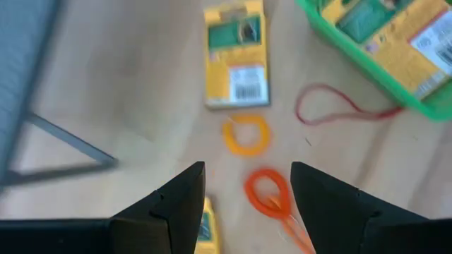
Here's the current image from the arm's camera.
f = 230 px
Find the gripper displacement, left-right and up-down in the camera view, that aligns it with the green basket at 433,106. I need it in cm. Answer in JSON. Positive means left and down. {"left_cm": -14, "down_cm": -1}
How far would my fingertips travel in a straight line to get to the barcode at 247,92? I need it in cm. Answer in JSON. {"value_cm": 15}
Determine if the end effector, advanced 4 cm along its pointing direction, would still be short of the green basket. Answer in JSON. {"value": true}
